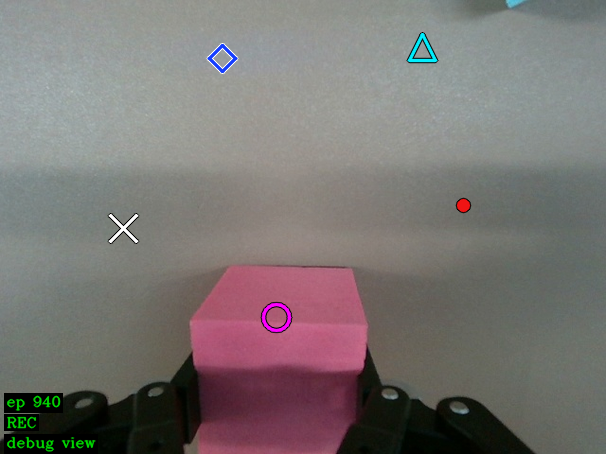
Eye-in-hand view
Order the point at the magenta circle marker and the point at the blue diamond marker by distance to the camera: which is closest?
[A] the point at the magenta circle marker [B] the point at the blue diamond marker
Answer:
A
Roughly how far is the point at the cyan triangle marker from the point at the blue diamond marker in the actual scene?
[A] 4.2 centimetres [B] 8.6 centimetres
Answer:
B
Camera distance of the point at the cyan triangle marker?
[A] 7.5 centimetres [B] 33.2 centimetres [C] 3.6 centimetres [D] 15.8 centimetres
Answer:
D
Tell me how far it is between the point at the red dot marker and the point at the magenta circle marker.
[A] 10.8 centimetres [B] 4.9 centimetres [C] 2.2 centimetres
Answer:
A
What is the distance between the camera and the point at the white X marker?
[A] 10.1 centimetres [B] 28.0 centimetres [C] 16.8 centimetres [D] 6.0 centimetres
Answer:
C
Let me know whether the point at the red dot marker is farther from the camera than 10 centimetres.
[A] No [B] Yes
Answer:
B
